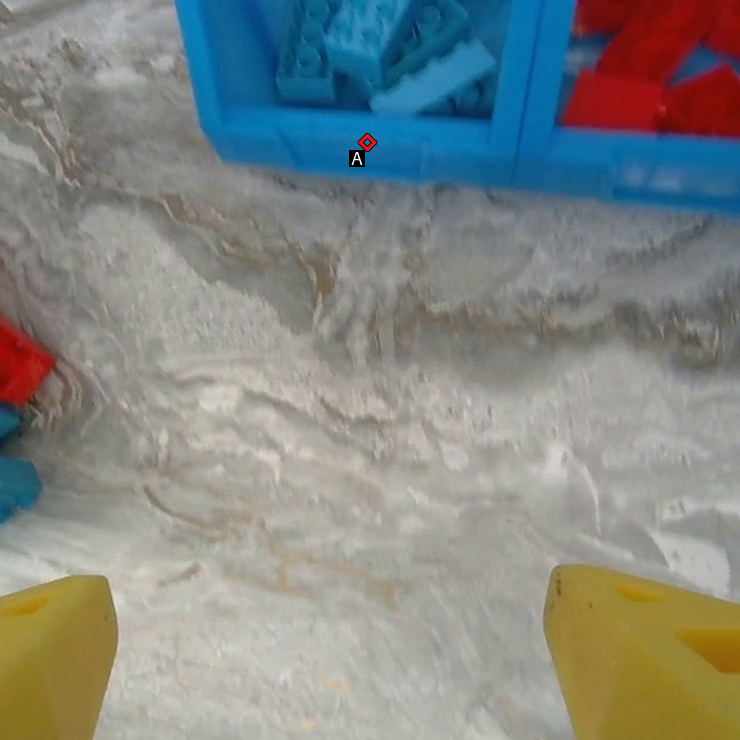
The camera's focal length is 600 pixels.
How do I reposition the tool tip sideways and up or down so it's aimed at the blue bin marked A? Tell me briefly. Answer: Translate 0.8 in to the right and 1.9 in up.
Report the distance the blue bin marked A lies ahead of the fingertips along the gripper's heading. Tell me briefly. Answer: Looks like 9.0 in.
